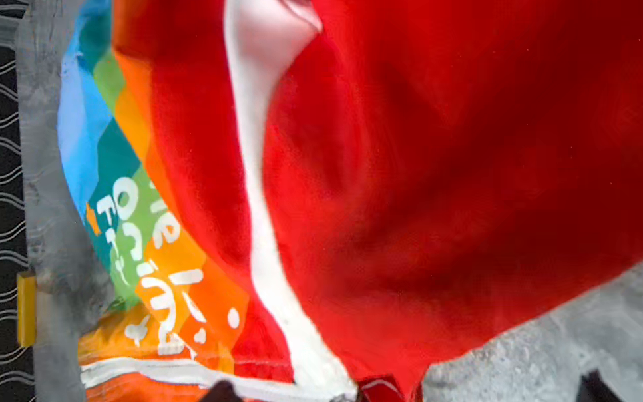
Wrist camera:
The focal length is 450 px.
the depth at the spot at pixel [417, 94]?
10.0 cm
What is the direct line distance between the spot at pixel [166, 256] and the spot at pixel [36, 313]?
56.4 cm
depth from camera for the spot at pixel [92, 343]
38.7 cm
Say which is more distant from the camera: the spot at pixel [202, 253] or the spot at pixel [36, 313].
the spot at pixel [36, 313]
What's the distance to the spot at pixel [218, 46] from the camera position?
15.1 cm
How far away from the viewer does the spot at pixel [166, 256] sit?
24.3 cm
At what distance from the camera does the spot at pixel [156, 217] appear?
24.7 cm
